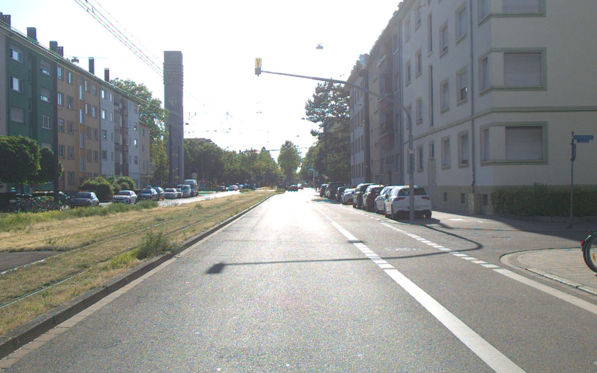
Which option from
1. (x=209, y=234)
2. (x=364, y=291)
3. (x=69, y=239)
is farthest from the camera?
(x=209, y=234)

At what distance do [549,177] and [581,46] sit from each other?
5.74 meters

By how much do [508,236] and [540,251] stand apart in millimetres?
4058

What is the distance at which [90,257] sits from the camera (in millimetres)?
13201

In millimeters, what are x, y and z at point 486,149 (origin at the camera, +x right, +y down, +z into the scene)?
(8754, -1629, 29158)

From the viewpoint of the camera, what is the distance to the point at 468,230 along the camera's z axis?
2045 cm

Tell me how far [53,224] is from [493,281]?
18.4 metres

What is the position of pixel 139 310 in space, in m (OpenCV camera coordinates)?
(-1.96, 1.46, 7.74)

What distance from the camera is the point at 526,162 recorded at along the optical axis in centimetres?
2756

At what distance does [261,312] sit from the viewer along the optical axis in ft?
25.1

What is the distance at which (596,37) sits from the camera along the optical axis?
27589 millimetres

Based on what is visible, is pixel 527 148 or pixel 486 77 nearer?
pixel 527 148

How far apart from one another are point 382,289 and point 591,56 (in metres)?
22.9

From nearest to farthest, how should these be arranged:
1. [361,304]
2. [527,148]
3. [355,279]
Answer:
[361,304] < [355,279] < [527,148]

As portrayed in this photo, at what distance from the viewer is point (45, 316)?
6.81 m

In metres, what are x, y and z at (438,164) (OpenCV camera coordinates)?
(8.48, -1.29, 37.90)

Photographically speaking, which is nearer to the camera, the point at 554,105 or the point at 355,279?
the point at 355,279

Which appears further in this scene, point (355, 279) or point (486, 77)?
point (486, 77)

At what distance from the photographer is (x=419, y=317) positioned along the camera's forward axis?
7.30 metres

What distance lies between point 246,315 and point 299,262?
198 inches

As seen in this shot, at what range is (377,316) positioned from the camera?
731cm

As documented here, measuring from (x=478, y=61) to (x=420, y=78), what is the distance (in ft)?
42.5

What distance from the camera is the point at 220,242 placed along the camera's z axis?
55.7 ft
